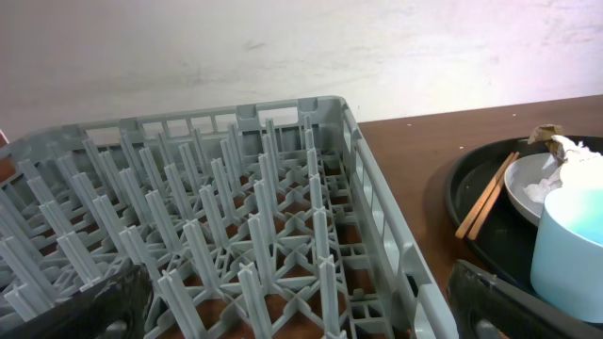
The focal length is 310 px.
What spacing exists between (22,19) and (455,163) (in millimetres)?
711

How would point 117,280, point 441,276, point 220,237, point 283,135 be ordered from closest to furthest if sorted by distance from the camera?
point 117,280 → point 441,276 → point 220,237 → point 283,135

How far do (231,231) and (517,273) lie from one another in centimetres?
29.9

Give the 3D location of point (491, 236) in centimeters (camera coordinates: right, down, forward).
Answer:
(20.0, 7.0, 32.1)

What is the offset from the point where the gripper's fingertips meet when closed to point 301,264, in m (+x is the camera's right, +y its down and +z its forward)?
(0.001, 0.059, 0.208)

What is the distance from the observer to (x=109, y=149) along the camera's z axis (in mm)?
491

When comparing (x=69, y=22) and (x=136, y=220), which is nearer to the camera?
(x=136, y=220)

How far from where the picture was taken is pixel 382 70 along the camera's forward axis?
574 mm

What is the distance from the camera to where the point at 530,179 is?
15.08 inches

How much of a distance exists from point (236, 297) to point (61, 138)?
1.330 feet

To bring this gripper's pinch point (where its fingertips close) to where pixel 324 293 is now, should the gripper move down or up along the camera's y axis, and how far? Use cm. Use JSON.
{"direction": "down", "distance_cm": 5.0}

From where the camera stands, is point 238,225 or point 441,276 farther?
point 238,225

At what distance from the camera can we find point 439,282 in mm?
286

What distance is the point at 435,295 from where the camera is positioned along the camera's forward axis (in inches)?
6.36

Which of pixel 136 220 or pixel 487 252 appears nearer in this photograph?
pixel 487 252

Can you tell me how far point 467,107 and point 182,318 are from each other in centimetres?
63.4

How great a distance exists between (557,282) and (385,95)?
0.437 meters

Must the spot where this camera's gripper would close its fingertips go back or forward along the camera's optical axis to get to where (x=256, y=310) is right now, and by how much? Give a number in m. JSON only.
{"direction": "forward", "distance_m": 0.119}

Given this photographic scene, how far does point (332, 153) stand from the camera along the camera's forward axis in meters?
0.491

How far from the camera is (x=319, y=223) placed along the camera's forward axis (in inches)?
9.86

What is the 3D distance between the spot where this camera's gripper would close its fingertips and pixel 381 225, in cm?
16.1

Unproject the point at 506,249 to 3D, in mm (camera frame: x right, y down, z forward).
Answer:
(207, 79, 307)

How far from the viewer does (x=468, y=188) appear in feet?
1.297

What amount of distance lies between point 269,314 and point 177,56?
0.468 metres

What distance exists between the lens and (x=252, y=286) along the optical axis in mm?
203

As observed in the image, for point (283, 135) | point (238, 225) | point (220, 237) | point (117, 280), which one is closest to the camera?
point (117, 280)

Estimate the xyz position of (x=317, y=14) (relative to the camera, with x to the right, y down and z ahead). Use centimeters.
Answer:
(2.5, -26.7, 52.0)
